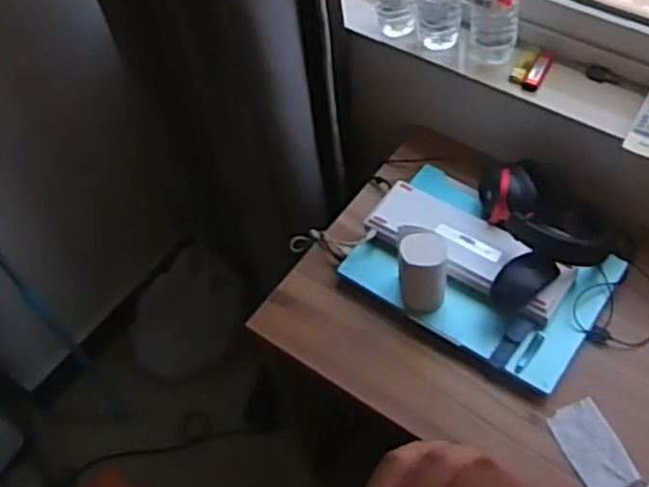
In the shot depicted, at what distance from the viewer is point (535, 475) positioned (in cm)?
90.5

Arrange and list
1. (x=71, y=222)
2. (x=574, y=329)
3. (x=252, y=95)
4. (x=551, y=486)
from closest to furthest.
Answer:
(x=551, y=486) < (x=574, y=329) < (x=252, y=95) < (x=71, y=222)

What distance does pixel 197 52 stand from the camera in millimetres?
1305

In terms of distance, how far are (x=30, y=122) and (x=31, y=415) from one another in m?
0.737

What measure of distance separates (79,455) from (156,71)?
0.965m

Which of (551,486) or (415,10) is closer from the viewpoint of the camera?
(551,486)

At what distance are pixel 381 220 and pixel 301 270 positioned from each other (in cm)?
14.9

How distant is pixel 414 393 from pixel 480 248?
240mm

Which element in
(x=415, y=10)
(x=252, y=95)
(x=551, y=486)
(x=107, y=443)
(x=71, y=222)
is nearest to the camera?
(x=551, y=486)

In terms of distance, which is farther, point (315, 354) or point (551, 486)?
point (315, 354)

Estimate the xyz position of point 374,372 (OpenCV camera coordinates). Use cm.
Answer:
(7.2, 18.4, 100.0)

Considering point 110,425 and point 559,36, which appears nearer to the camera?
point 559,36

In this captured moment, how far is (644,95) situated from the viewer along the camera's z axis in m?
1.012

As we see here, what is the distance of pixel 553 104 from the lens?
1.062 m

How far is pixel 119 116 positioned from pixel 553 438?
113.0 cm

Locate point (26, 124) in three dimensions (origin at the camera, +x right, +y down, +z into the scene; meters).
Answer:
(-0.586, -0.234, 1.416)

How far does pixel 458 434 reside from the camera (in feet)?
3.052

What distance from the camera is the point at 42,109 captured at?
4.697 feet

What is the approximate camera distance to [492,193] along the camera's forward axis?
3.446ft

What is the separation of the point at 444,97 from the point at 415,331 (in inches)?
17.00

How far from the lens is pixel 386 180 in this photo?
1179mm

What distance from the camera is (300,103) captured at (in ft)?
3.901

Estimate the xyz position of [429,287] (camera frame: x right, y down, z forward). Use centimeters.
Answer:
(15.1, 6.4, 101.2)
